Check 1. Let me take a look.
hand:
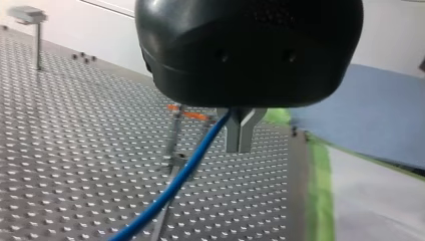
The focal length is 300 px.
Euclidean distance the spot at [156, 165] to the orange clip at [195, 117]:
183 mm
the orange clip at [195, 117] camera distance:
595 mm
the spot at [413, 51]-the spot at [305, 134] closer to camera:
The spot at [305, 134]
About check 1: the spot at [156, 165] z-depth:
434 mm
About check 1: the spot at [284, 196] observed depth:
450 mm
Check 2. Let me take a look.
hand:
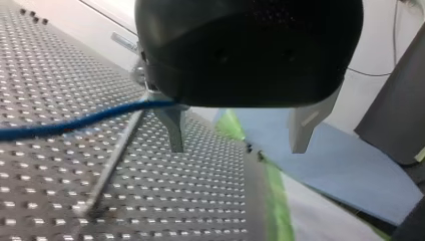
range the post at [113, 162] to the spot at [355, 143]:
1019 mm
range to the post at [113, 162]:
212 mm
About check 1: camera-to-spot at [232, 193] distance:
424 mm
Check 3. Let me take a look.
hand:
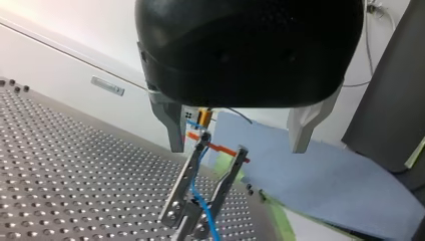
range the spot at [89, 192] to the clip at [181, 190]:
237 mm
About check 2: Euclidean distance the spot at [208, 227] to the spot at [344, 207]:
513 mm
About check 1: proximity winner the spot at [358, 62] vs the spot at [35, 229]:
The spot at [35, 229]
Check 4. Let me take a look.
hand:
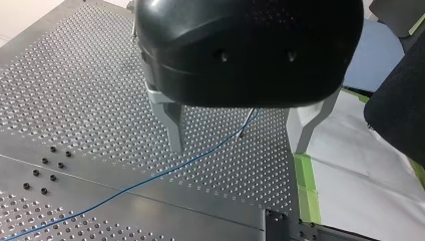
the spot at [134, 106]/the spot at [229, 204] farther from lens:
The spot at [134, 106]
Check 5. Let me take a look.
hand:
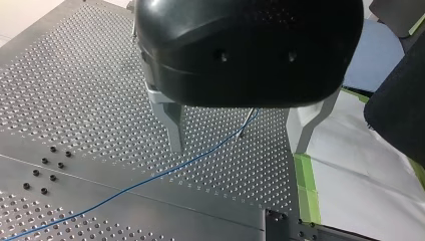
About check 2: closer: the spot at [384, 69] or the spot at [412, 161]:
The spot at [412, 161]
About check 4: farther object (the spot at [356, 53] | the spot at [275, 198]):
The spot at [356, 53]
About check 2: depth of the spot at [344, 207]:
695 mm
